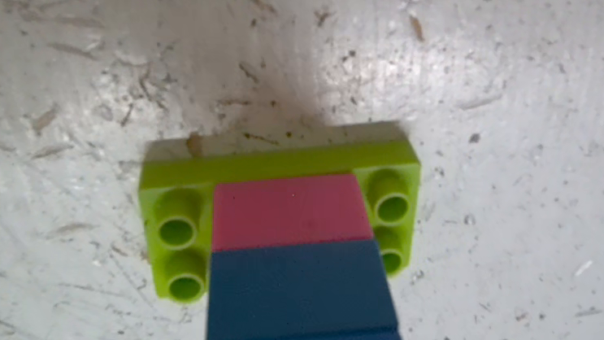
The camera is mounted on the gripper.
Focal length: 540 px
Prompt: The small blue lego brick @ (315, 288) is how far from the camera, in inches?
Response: 3.6 in.

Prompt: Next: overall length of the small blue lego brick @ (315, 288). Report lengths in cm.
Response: 3.0 cm.

